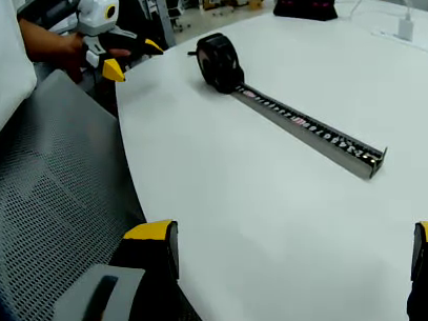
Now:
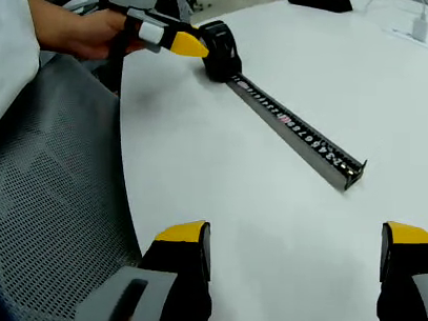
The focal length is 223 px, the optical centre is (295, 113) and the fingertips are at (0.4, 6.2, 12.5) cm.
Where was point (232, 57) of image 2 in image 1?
[235, 68]
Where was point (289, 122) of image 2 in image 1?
[304, 123]
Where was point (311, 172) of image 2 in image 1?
[333, 166]
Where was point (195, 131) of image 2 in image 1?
[208, 140]
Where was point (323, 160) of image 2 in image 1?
[345, 154]
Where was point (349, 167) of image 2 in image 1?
[372, 156]
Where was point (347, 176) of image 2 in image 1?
[372, 165]
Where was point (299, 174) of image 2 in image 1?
[319, 169]
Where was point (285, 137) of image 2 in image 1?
[302, 137]
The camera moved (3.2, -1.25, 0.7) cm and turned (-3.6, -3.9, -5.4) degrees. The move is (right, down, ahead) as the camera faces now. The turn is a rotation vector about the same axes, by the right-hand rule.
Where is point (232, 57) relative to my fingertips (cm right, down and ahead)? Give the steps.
In image 1: (235, 68)
Lens distortion: small
Without the rotation = (235, 68) rotated by (3.6, 3.9, 5.4) degrees = (255, 49)
Disparity in x = 255 - 232 = 23 px
Pixels from centre = 255 - 295 = -40 px
Depth = (focal length * move right - pixels from centre * move ahead) / disparity = (223 * 3.2 - (-40) * 0.7) / 23 = (713.6 - (-28)) / 23 = 741.6 / 23 = 32.2 cm
Right of the camera ≈ -9.6 cm
Down from the camera ≈ -8.6 cm
From the fingertips = (right, down, depth) - fingertips = (-9.6, -8.6, 32.2) - (0.4, 6.2, 12.5) = (-10.0, -14.8, 19.7) cm
Between the fingers? no
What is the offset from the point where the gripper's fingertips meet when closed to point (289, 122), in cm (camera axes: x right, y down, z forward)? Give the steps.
In image 1: (304, 123)
Lens distortion: small
Without the rotation = (304, 123) rotated by (3.6, 3.9, 5.4) degrees = (319, 111)
Disparity in x = 319 - 289 = 30 px
Pixels from centre = 319 - 295 = 24 px
Depth = (focal length * move right - pixels from centre * move ahead) / disparity = (223 * 3.2 - 24 * 0.7) / 30 = (713.6 - 16.8) / 30 = 696.8 / 30 = 23.2 cm
Right of the camera = (x - centre x) * depth / focal length = (289 - 295) * 23.2 / 223 = -0.6 cm
Down from the camera = (y - centre y) * depth / focal length = (122 - 113) * 23.2 / 223 = 0.9 cm
From the fingertips = (right, down, depth) - fingertips = (-0.6, 0.9, 23.2) - (0.4, 6.2, 12.5) = (-1.0, -5.3, 10.7) cm
Between the fingers? no
